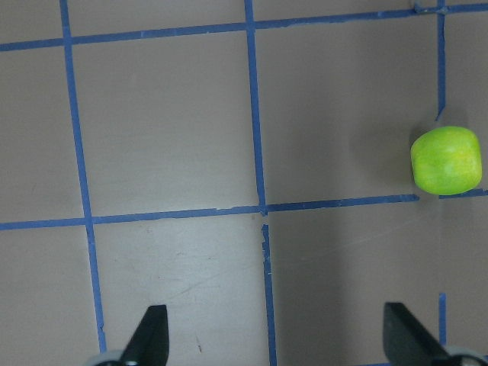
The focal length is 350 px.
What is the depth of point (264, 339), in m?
0.500
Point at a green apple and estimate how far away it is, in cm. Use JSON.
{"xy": [446, 154], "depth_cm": 40.4}
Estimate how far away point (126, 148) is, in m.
0.474
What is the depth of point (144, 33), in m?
0.458
